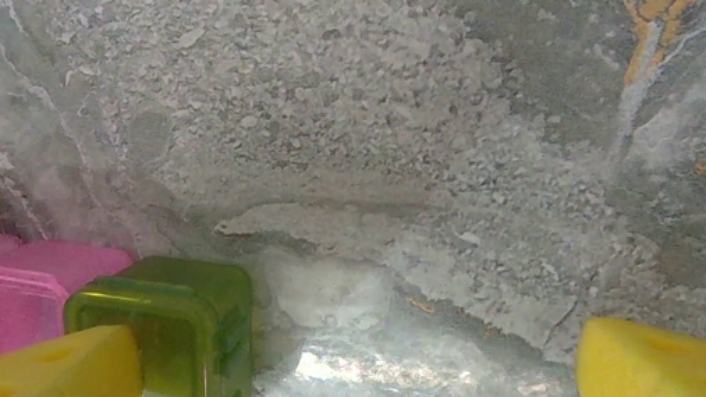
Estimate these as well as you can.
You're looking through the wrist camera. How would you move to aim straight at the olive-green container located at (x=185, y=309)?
30 mm to the left / 6 mm up
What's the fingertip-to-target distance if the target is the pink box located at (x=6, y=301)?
69 mm
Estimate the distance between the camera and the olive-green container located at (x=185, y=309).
94 mm
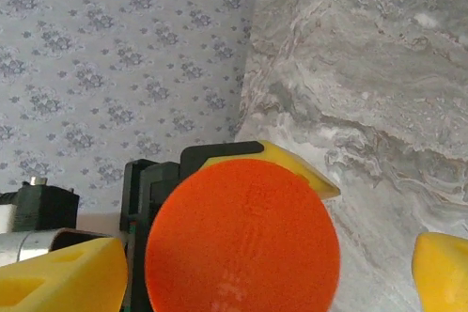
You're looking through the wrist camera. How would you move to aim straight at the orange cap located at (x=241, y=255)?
7 mm to the left / 2 mm down
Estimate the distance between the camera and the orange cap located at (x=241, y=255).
96 mm
